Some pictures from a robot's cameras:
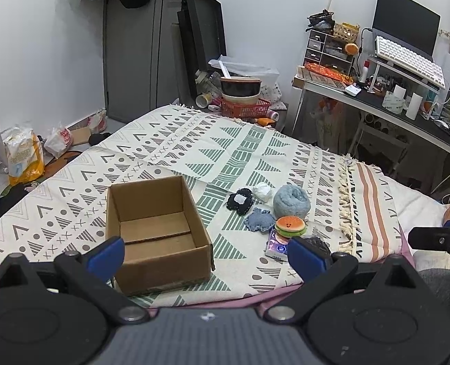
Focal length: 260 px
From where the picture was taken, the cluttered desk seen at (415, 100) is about 71 centimetres away.
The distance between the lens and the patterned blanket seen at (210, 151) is 76 centimetres.
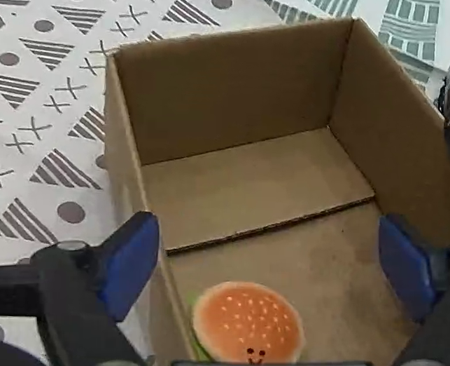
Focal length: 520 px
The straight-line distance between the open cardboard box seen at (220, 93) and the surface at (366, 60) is 9 centimetres.
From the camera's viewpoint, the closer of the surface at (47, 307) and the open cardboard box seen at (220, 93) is the surface at (47, 307).
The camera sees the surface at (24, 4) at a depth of 41 centimetres.
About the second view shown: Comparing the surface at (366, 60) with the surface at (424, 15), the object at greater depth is the surface at (424, 15).
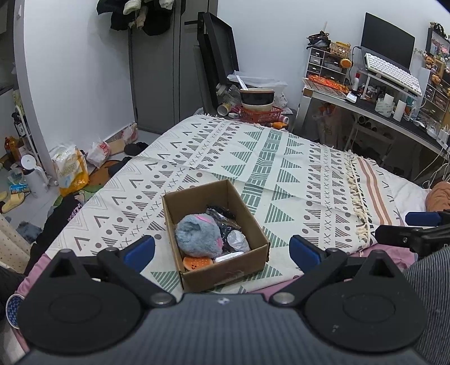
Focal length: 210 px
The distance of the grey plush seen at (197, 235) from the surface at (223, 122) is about 64 centimetres.
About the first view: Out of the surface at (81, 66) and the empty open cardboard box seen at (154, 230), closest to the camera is the empty open cardboard box seen at (154, 230).
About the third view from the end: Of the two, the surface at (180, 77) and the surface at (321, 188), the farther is the surface at (180, 77).
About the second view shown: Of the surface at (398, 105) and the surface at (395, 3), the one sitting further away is the surface at (395, 3).
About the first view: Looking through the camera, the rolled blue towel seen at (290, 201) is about 53 centimetres away.
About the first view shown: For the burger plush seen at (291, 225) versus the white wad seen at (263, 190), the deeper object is the white wad.
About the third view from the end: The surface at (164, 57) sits 142 centimetres from the camera.
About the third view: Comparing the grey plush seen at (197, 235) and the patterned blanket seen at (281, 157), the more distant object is the patterned blanket.
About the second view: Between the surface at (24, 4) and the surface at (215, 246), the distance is 28 centimetres.
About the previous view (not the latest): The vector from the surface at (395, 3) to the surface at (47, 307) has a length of 49 centimetres.
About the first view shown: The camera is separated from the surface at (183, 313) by 6 centimetres.
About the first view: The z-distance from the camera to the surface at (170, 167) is 68 centimetres.
